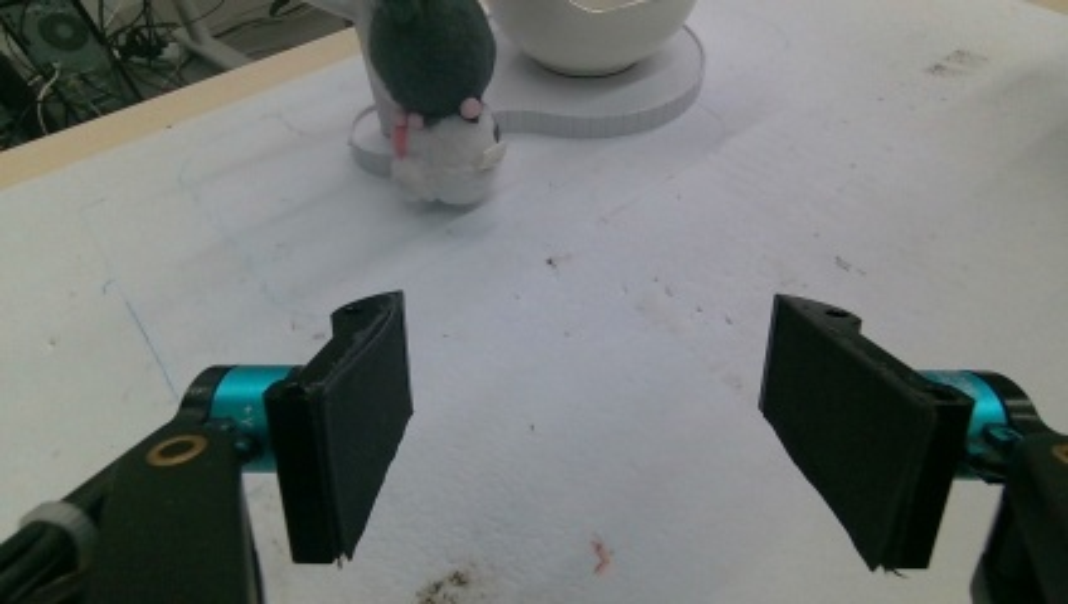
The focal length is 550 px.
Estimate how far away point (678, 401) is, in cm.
22.5
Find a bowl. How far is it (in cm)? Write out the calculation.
Position in the image: (583, 36)
Opposite edges: (507, 37), (671, 37)
Size in pixels = 671 - 507 = 164 px
Physical size ≈ 9.9 cm
Distance from the camera = focal length × physical size / size in pixels = 550 × 9.9 / 164 = 33.2 cm
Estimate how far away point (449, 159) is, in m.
0.265
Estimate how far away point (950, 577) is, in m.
0.185
